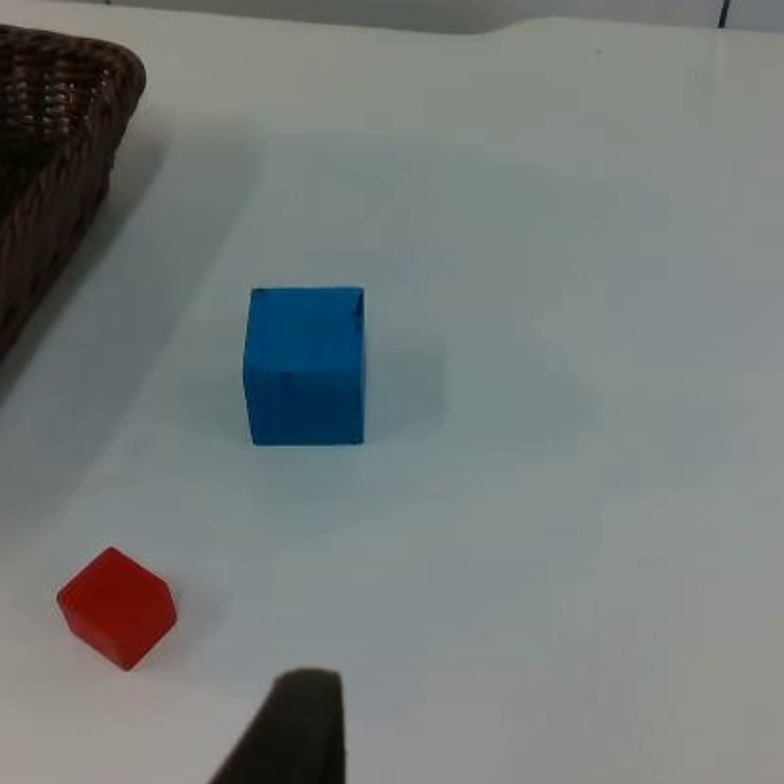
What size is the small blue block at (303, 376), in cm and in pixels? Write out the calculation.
Real size ≈ 6.8 cm
Edges: (303, 289), (303, 445)
Apparent size = 445 − 289 = 156 px
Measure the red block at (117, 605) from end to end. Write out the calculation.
Real size ≈ 3.9 cm
Edges: (81, 569), (155, 643)
Apparent size = √((155 − 81)² + (643 − 569)²) = 105 px
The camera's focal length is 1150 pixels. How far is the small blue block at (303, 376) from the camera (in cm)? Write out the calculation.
Depth = focal length × real size / apparent size = 1150 × 6.8 / 156 = 50.1 cm
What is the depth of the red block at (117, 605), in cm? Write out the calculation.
Depth = focal length × real size / apparent size = 1150 × 3.9 / 105 = 42.7 cm
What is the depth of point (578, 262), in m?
0.59
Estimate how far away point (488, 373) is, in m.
0.54
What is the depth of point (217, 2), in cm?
76.2
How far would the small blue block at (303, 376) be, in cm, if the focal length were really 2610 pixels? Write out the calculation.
Depth = focal length × real size / apparent size = 2610 × 6.8 / 156 = 113.8 cm
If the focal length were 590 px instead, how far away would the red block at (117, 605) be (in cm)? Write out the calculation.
Depth = focal length × real size / apparent size = 590 × 3.9 / 105 = 21.9 cm
